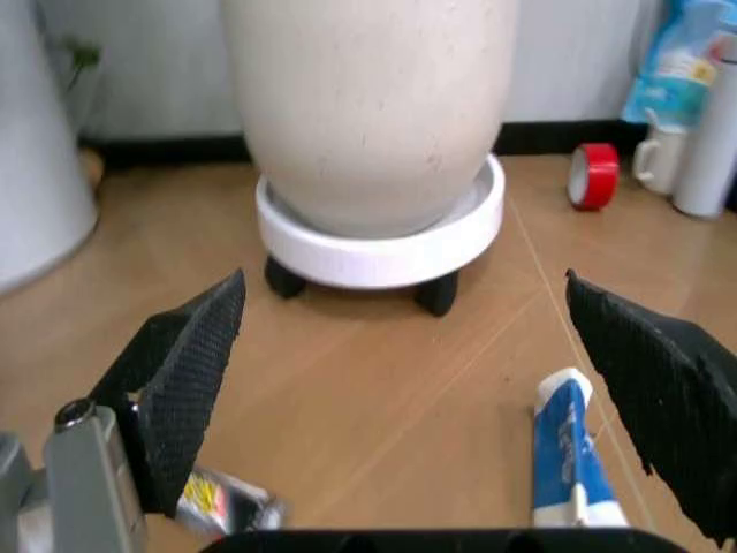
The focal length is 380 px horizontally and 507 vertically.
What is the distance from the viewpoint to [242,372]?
1.552ft

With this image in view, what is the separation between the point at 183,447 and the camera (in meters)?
0.086

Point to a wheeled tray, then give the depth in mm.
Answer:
[380,248], 452 mm

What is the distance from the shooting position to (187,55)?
88.0 centimetres

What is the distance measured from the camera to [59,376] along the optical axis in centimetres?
48.5

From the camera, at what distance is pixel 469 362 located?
466mm

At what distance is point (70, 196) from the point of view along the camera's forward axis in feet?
2.293

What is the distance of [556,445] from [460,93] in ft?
0.915

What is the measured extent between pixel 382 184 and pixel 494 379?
0.720 feet

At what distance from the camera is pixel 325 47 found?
36.0 centimetres

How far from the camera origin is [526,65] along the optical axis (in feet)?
2.762

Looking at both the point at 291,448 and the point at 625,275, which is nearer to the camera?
the point at 291,448

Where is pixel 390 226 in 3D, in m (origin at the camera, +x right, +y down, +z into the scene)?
(0.031, -0.048, 0.462)

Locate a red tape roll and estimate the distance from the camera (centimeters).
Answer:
(597, 176), 65.4 centimeters

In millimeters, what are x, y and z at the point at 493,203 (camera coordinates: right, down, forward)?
(173, -77, 506)

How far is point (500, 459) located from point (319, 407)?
200 millimetres

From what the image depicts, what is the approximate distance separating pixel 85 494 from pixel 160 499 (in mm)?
19

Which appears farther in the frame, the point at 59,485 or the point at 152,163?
the point at 152,163

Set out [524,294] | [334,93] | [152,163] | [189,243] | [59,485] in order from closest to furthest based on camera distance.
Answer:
[59,485]
[334,93]
[524,294]
[189,243]
[152,163]
